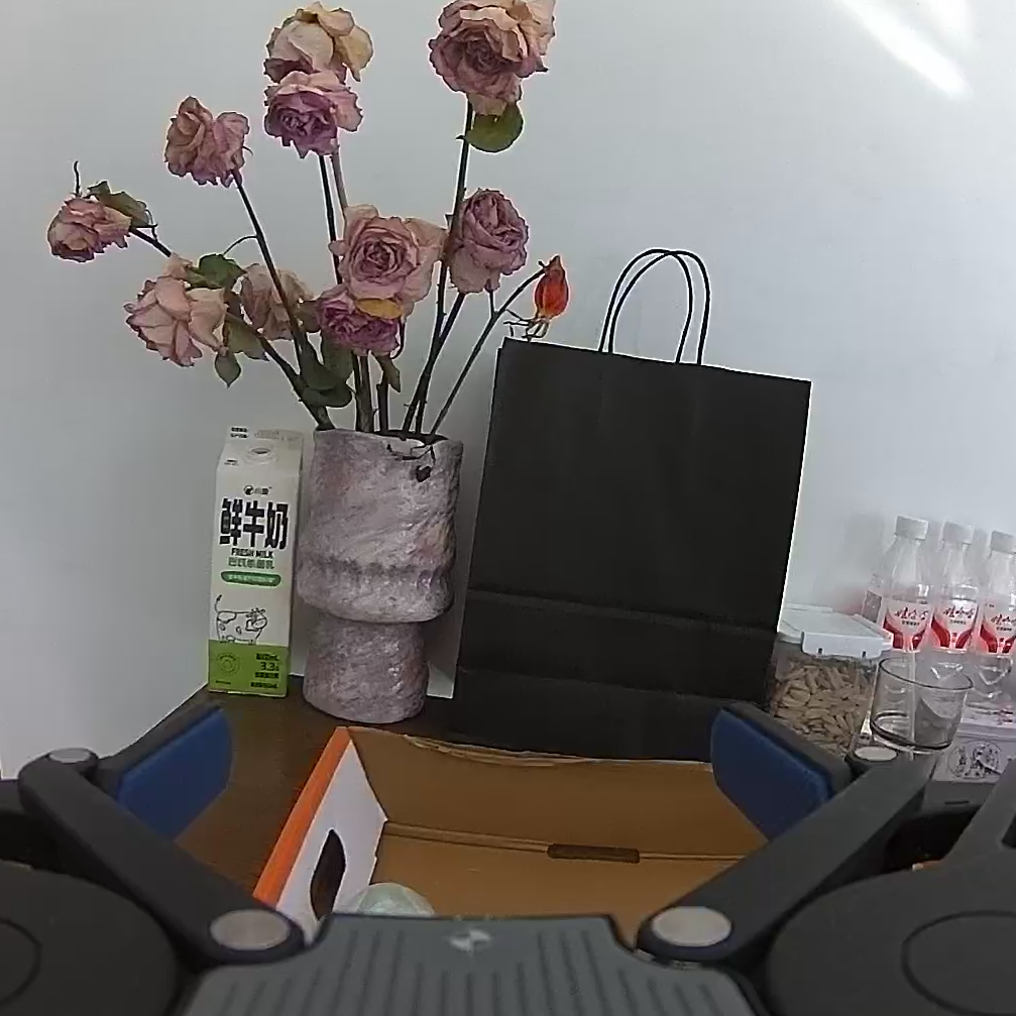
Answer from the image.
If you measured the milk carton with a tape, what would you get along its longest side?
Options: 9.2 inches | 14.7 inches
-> 9.2 inches
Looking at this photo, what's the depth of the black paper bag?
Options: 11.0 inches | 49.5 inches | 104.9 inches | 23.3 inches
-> 23.3 inches
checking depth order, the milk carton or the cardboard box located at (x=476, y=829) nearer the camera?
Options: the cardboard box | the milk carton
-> the cardboard box
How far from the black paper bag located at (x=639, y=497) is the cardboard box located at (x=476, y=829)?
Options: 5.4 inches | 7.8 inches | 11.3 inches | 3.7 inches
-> 11.3 inches
